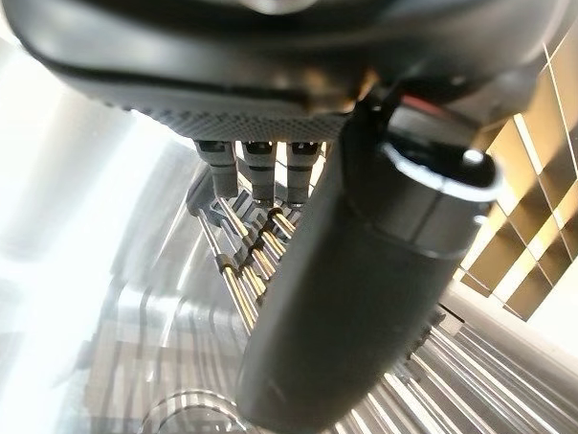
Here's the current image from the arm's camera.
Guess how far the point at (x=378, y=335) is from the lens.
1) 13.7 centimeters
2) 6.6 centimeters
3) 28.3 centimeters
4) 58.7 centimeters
2)
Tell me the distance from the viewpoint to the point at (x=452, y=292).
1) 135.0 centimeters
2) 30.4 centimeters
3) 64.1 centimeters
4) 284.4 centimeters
2)
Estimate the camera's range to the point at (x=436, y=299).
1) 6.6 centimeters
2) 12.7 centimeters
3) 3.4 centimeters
1)
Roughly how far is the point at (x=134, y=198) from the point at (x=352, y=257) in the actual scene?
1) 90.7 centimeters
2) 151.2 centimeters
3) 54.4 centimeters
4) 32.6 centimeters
4)
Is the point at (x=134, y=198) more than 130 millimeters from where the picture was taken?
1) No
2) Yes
2)
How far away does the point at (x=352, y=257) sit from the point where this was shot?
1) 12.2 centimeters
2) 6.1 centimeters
2)
